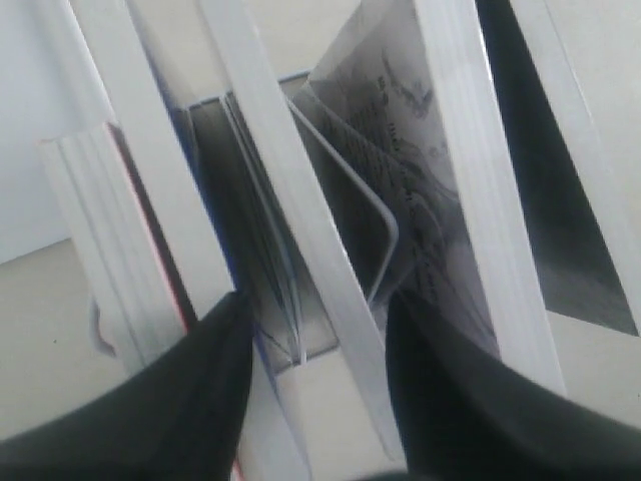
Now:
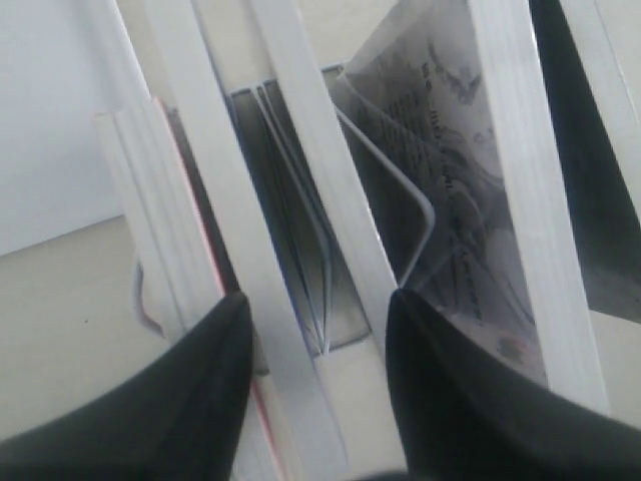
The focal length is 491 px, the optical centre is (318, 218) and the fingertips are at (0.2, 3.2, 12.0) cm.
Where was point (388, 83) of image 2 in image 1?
[348, 94]
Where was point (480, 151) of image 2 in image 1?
[435, 165]
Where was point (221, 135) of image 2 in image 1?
[168, 150]
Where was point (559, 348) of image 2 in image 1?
[520, 359]
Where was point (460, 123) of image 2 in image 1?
[416, 136]
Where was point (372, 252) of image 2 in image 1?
[336, 262]
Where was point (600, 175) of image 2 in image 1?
[559, 181]
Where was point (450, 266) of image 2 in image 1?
[414, 277]
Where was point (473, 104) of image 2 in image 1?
[426, 119]
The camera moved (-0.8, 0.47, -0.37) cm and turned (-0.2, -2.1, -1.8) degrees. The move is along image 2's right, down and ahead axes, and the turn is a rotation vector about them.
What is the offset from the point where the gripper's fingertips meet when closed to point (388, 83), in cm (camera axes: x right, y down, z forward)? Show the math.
In image 1: (348, 94)
Lens distortion: small
Corrected for the turn = (348, 94) rotated by (0.2, 2.1, 1.8) degrees = (370, 93)
Disparity in x = 370 − 388 = -18 px
Pixels from centre = 370 − 318 = 52 px
Depth = (focal length × move right − pixels from centre × move ahead) ÷ disparity = (491 × (-0.8) − 52 × (-0.37)) ÷ (-18) = (-392.8 − (-19.24)) ÷ (-18) = -373.56 ÷ (-18) = 20.8 cm
Right of the camera = (x − centre x) × depth ÷ focal length = (388 − 318) × 20.8 ÷ 491 = 3.0 cm
Down from the camera = (y − centre y) × depth ÷ focal length = (83 − 218) × 20.8 ÷ 491 = -5.7 cm
Offset = (right, down, depth) − fingertips = (3.0, -5.7, 20.8) − (0.2, 3.2, 12.0) = (2.8, -8.9, 8.8) cm
Would the fingertips close on that exact spot? no
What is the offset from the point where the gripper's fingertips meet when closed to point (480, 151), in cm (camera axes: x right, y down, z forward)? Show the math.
In image 1: (435, 165)
Lens distortion: small
Corrected for the turn = (435, 165) rotated by (0.2, 2.1, 1.8) degrees = (456, 167)
Disparity in x = 456 − 480 = -24 px
Pixels from centre = 456 − 318 = 138 px
Depth = (focal length × move right − pixels from centre × move ahead) ÷ disparity = (491 × (-0.8) − 138 × (-0.37)) ÷ (-24) = (-392.8 − (-51.06)) ÷ (-24) = -341.74 ÷ (-24) = 14.2 cm
Right of the camera = (x − centre x) × depth ÷ focal length = (480 − 318) × 14.2 ÷ 491 = 4.7 cm
Down from the camera = (y − centre y) × depth ÷ focal length = (151 − 218) × 14.2 ÷ 491 = -1.9 cm
Offset = (right, down, depth) − fingertips = (4.7, -1.9, 14.2) − (0.2, 3.2, 12.0) = (4.5, -5.1, 2.2) cm
Would the fingertips close on that exact spot? no
